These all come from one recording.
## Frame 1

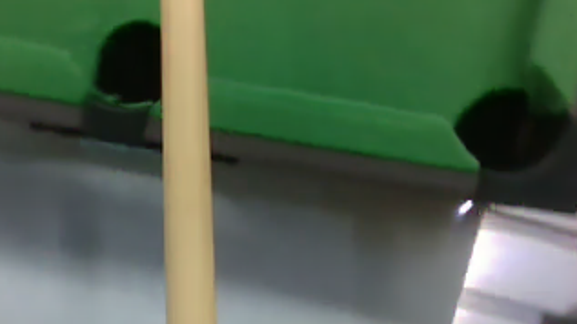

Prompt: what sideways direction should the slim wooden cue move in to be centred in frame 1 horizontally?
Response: right

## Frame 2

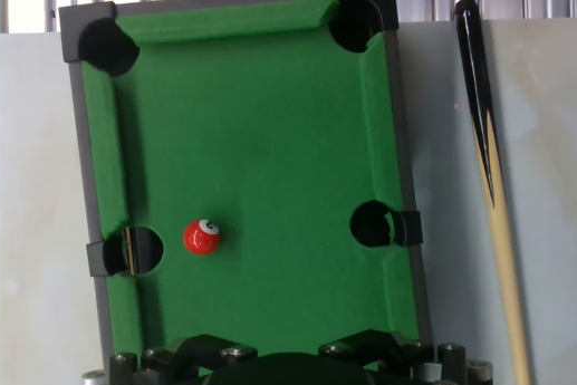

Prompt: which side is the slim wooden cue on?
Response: right

